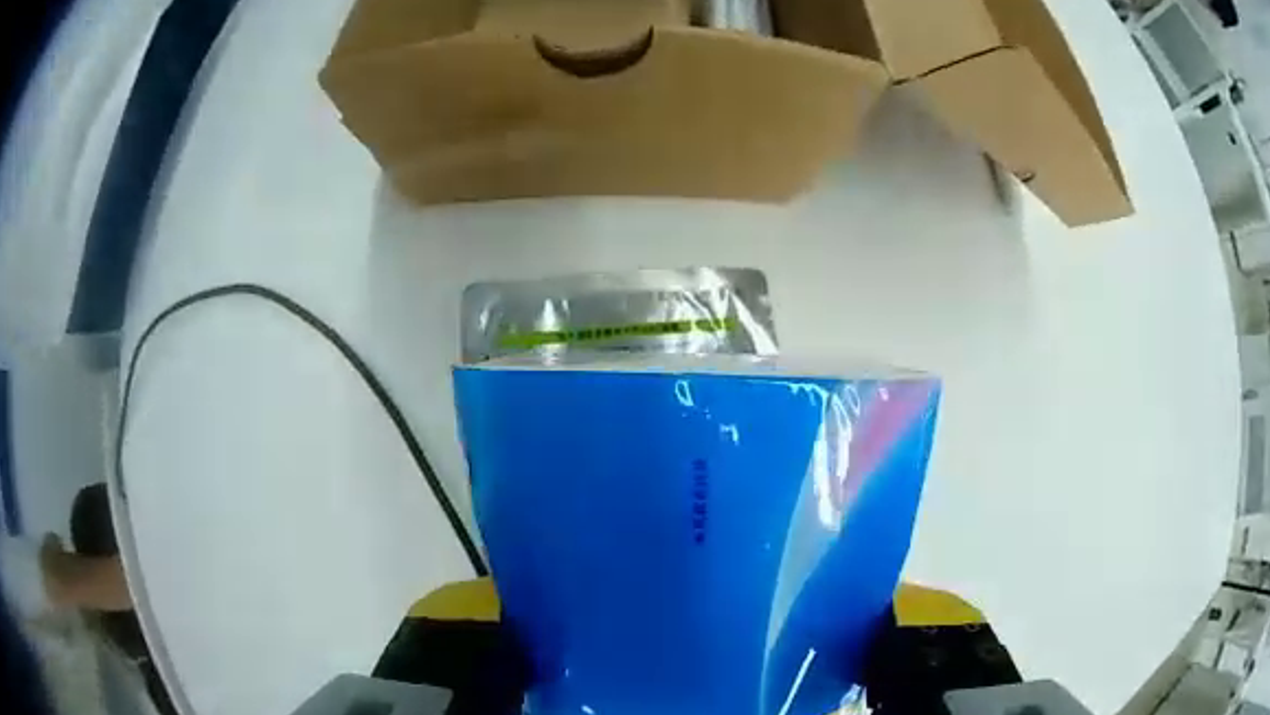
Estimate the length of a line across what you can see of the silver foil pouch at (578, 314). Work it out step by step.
Physical size ≈ 11.5 cm
Edge pixels: (458, 318), (772, 309)
Size in the image = √((772 − 458)² + (318 − 309)²) = 314 px
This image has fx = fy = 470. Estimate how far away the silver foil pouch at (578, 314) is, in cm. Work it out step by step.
Depth = focal length × physical size / size in the image = 470 × 11.5 / 314 = 17.2 cm
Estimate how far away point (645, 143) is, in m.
0.125
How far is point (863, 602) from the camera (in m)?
0.075
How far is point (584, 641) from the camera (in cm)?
7.1
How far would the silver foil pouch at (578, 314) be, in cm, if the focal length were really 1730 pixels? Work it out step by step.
Depth = focal length × physical size / size in the image = 1730 × 11.5 / 314 = 63.4 cm
